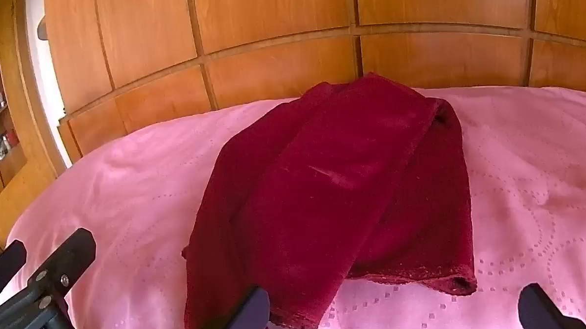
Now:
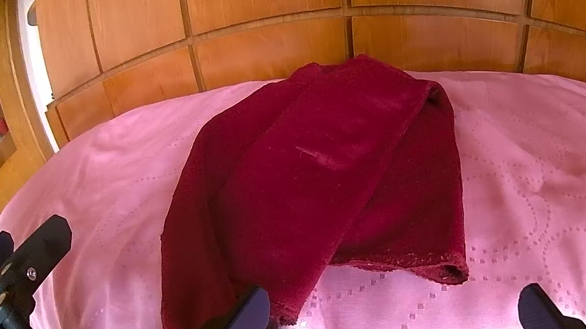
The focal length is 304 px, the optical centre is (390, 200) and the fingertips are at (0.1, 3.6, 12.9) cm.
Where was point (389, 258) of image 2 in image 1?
[402, 271]
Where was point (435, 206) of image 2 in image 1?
[444, 221]
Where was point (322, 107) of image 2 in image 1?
[334, 127]
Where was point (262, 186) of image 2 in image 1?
[280, 205]
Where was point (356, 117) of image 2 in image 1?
[367, 136]
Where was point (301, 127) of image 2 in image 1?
[315, 148]
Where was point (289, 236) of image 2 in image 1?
[307, 252]
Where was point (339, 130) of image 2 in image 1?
[351, 149]
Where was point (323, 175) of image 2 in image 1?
[337, 194]
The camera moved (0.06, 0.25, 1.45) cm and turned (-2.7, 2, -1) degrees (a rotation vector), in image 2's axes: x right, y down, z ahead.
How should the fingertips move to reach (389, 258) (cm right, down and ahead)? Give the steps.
Same point in image 1: (402, 271)
Lens distortion: small
Corrected for the turn = (402, 271) rotated by (2.7, -2, 1) degrees = (390, 256)
Disparity in y = 256 - 258 = -2 px, too small to triangulate
Depth by eye: about 21.0 cm
Right of the camera = (x - centre x) * depth / focal length = (389 - 390) * 21.0 / 304 = -0.1 cm
Down from the camera = (y - centre y) * depth / focal length = (258 - 200) * 21.0 / 304 = 4.0 cm
Offset = (right, down, depth) - fingertips = (-0.1, 4.0, 21.0) - (0.1, 3.6, 12.9) = (-0.2, 0.4, 8.1) cm
Between the fingers? no
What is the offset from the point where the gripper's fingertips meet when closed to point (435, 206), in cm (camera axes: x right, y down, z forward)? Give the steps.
Same point in image 1: (444, 221)
Lens distortion: small
Corrected for the turn = (444, 221) rotated by (2.7, -2, 1) degrees = (433, 207)
Disparity in x = 433 - 435 = -2 px, too small to triangulate
Depth by eye: about 26.6 cm
Right of the camera = (x - centre x) * depth / focal length = (435 - 390) * 26.6 / 304 = 3.9 cm
Down from the camera = (y - centre y) * depth / focal length = (206 - 200) * 26.6 / 304 = 0.5 cm
Offset = (right, down, depth) - fingertips = (3.9, 0.5, 26.6) - (0.1, 3.6, 12.9) = (3.8, -3.1, 13.7) cm
Between the fingers? no
